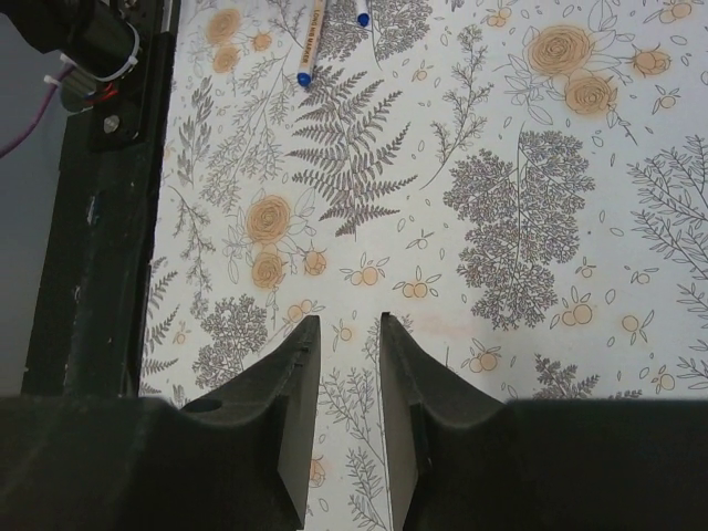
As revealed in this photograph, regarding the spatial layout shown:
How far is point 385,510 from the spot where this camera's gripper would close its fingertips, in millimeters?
167

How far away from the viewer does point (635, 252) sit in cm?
24.5

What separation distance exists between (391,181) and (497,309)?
115mm

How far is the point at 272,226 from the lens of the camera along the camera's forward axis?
1.103 feet

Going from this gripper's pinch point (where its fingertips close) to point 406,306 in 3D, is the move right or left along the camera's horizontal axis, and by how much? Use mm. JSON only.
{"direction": "right", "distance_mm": 35}

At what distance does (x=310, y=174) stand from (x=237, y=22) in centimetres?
19.1

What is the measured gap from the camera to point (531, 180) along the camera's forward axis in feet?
0.90

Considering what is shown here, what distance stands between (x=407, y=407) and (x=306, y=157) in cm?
29.2

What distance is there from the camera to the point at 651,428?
3.4 cm

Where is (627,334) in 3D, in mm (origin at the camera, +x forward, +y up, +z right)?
(237, -35, 151)

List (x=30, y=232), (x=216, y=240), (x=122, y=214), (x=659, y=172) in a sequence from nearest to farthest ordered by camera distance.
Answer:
(x=659, y=172), (x=216, y=240), (x=122, y=214), (x=30, y=232)

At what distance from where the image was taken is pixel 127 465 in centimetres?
3.2

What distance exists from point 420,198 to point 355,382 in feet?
0.43

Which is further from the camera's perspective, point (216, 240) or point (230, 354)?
point (216, 240)

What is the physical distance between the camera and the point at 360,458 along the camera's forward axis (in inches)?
10.69

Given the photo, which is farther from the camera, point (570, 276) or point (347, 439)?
point (347, 439)

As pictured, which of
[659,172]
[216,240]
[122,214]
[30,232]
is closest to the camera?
[659,172]

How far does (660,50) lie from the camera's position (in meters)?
0.27

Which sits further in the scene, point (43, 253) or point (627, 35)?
point (43, 253)

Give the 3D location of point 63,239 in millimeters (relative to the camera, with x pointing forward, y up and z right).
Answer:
(419, 30, -283)

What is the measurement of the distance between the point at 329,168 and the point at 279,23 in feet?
0.53

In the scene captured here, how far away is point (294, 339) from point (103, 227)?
1.195 feet

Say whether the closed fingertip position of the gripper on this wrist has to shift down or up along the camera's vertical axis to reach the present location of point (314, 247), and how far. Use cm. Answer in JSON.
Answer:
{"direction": "up", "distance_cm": 3.6}

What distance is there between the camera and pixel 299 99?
1.174ft

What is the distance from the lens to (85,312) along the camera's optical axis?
0.39 metres

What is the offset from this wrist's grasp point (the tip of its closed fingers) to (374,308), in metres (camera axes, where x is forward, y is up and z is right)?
(0.143, -0.006, 0.015)

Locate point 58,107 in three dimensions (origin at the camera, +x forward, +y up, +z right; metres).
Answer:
(0.478, 0.181, -0.330)
